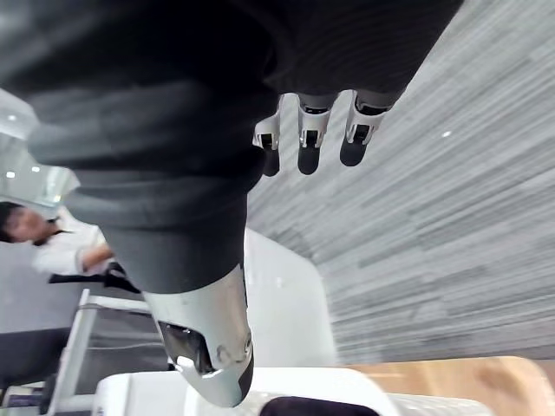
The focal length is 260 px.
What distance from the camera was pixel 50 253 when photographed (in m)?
1.131

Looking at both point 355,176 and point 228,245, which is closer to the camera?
point 228,245

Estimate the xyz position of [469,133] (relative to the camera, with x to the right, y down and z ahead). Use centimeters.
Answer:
(51.0, -21.5, 66.7)

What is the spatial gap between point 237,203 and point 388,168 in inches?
35.37

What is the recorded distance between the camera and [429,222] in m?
0.699

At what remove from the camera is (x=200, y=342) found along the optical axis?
0.232 ft

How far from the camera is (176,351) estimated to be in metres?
0.074

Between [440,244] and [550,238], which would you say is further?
[440,244]

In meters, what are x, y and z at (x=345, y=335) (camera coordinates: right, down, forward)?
(0.242, 0.384, 0.842)

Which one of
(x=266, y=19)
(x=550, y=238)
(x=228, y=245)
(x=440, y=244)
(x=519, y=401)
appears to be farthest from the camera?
(x=440, y=244)

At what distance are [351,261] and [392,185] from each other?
283mm

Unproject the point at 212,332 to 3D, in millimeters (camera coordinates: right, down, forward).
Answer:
(-16, 32, 71)

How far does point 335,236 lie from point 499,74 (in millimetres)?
640

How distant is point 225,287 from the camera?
0.237ft

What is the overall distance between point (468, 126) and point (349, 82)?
808 millimetres

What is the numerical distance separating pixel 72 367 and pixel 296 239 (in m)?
1.015

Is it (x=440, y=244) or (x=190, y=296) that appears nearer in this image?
(x=190, y=296)

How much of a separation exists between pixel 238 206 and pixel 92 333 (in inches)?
52.98

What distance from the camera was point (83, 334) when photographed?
3.476ft

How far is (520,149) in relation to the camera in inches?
22.17

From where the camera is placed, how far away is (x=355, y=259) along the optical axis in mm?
880

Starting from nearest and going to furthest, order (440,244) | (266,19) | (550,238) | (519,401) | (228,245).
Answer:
1. (266,19)
2. (228,245)
3. (519,401)
4. (550,238)
5. (440,244)

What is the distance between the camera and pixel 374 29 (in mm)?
49
